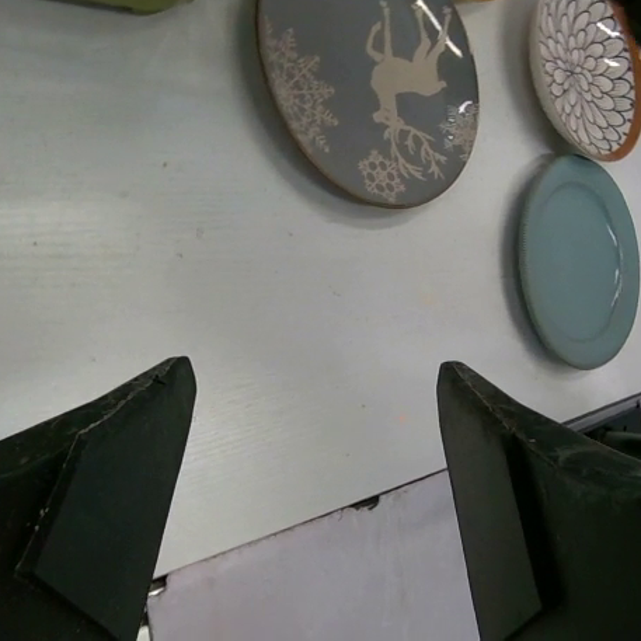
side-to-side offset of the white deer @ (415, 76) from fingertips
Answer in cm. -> Right: 7.0 cm.
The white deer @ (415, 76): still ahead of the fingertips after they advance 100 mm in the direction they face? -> Yes.
